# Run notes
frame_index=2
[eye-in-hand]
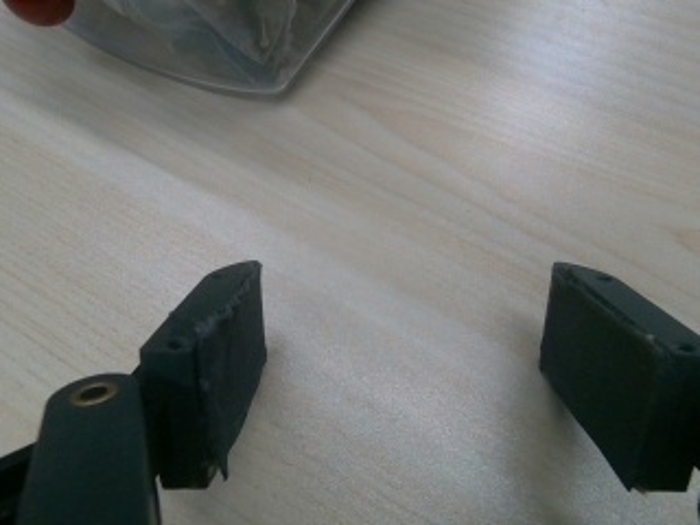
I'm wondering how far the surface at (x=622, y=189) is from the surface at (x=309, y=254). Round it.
approximately 9 cm

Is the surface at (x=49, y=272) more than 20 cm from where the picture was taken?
no

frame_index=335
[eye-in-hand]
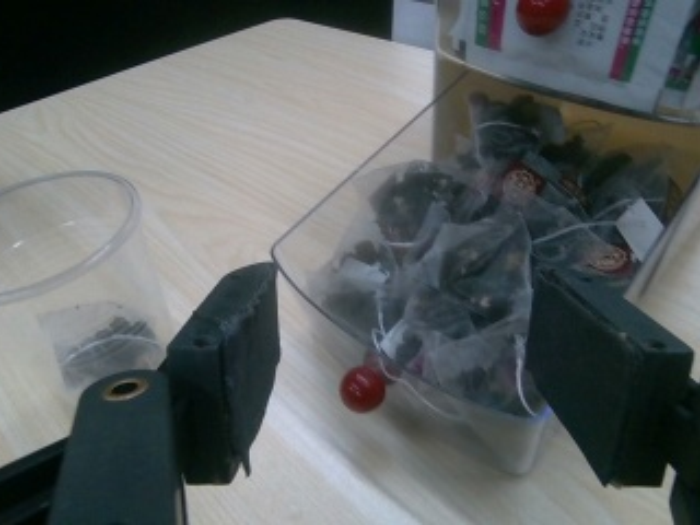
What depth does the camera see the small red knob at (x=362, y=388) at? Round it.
approximately 17 cm

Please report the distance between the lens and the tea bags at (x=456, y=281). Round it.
approximately 18 cm

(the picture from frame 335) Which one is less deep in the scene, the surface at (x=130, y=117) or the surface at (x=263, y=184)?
the surface at (x=263, y=184)

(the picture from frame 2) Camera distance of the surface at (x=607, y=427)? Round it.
approximately 7 cm

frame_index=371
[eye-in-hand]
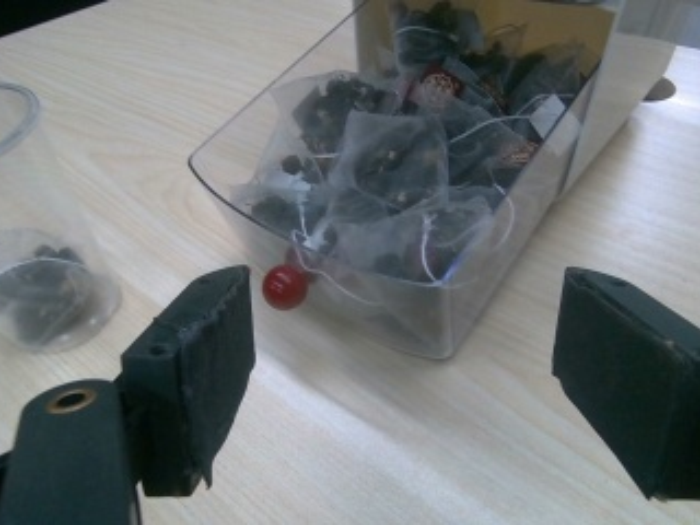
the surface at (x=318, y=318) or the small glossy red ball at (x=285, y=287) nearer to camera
the small glossy red ball at (x=285, y=287)

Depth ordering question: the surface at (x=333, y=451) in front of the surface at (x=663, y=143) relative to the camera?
yes

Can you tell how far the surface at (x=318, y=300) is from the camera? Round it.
approximately 20 cm

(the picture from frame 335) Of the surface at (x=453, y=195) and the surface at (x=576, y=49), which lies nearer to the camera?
the surface at (x=576, y=49)

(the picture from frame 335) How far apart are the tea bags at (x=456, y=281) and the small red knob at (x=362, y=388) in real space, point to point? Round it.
approximately 5 cm

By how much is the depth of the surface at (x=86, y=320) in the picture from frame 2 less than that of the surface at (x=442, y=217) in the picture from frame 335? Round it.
10 cm

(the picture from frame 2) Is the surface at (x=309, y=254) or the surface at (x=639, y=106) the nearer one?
the surface at (x=309, y=254)

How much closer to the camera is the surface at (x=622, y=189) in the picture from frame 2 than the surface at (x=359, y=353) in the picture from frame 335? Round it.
4 cm

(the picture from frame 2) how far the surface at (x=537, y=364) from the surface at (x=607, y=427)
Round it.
approximately 3 cm

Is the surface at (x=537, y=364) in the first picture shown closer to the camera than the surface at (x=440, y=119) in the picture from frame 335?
yes

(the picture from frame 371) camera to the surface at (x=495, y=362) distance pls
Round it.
approximately 19 cm

